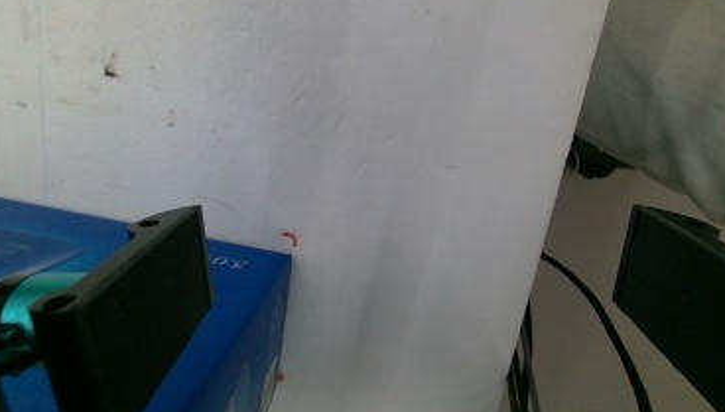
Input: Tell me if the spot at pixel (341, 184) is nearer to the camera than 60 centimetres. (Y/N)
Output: Y
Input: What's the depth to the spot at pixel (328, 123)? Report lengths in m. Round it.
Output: 0.24 metres, roughly.
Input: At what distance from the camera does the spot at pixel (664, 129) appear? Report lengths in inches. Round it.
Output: It's roughly 13 inches from the lens.
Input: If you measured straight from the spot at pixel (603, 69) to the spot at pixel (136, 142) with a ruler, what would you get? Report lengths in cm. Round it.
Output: Roughly 35 centimetres.
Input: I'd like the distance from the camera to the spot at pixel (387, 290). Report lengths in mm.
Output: Maybe 258 millimetres.
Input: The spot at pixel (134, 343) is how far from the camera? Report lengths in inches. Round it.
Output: 3 inches or so.
